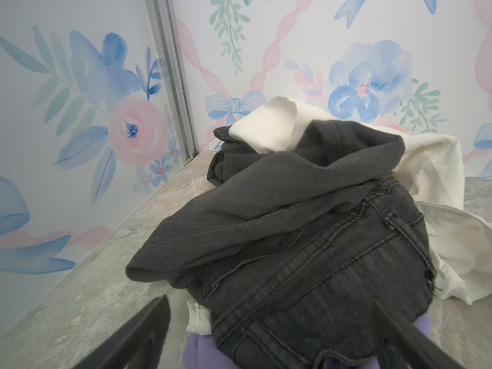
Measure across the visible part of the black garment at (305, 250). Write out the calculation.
Physical size ≈ 20.2 cm
Opposite edges: (224, 352), (398, 136)
Apparent size = √((398 - 224)² + (352 - 136)²) = 277 px
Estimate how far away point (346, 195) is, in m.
0.162
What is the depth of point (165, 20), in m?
0.393
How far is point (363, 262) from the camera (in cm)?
16.0
